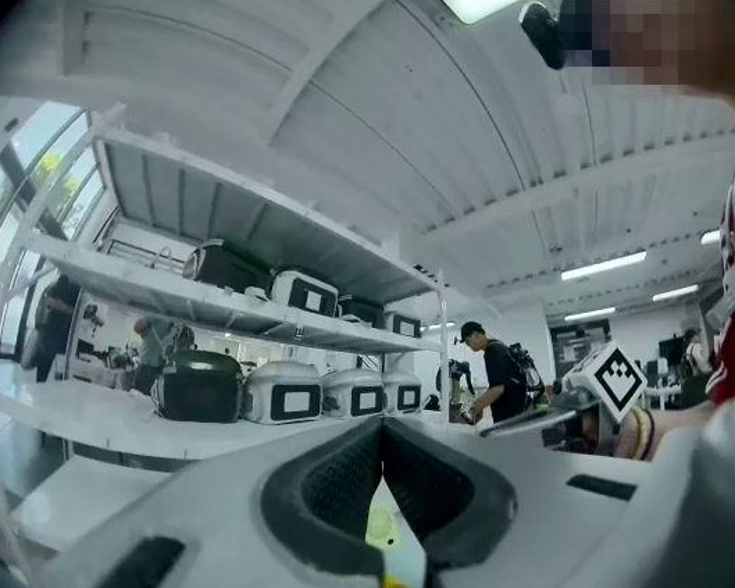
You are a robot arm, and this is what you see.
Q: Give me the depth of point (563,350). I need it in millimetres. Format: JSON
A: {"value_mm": 4359}
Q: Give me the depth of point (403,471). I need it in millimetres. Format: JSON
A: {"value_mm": 78}
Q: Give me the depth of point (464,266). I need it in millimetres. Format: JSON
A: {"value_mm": 3185}
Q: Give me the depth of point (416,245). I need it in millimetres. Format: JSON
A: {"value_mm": 2519}
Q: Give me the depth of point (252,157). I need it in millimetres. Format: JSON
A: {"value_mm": 1392}
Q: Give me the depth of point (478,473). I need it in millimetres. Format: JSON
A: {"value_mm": 49}
